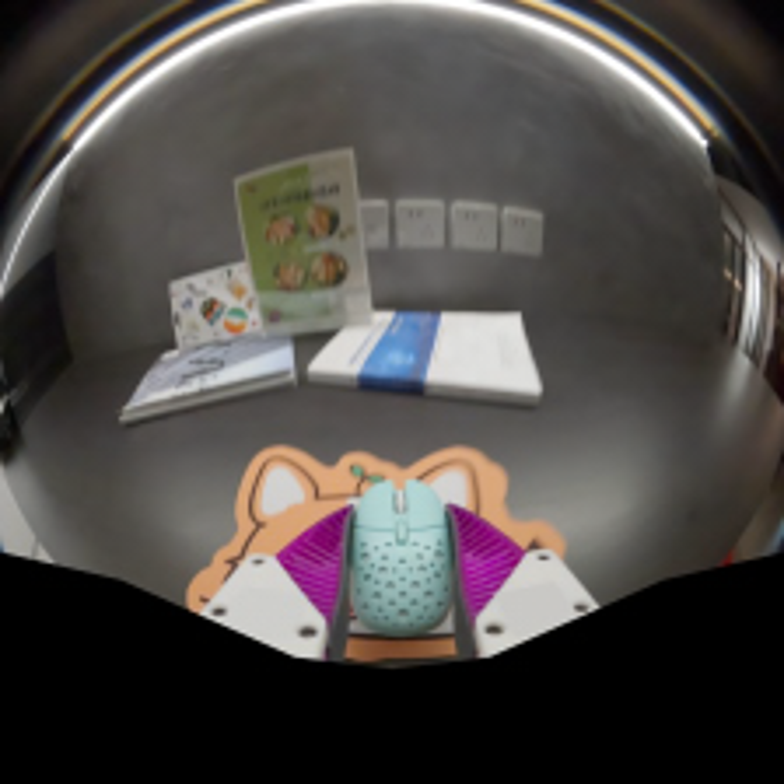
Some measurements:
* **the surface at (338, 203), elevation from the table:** 23.8cm
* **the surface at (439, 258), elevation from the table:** 12.5cm
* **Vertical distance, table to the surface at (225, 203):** 28.9cm
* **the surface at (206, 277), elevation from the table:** 14.2cm
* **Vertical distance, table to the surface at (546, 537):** 0.0cm
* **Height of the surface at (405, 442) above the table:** 0.0cm
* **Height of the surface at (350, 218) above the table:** 21.0cm
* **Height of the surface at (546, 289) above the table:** 7.3cm
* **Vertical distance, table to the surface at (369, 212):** 21.9cm
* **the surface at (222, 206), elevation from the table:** 28.5cm
